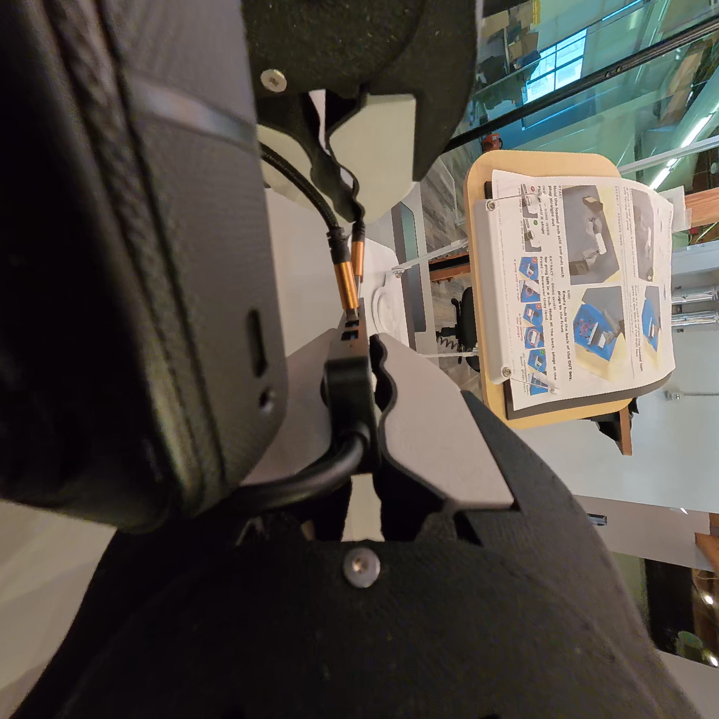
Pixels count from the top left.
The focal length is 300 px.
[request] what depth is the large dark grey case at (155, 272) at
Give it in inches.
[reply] ~1.2 inches
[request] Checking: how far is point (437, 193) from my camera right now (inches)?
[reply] ~132.4 inches
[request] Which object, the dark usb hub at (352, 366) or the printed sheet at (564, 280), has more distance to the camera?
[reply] the printed sheet
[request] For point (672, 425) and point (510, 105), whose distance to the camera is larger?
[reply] point (510, 105)
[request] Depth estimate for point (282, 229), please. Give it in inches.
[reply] ~12.2 inches
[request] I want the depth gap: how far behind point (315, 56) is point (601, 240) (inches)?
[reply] ~13.0 inches
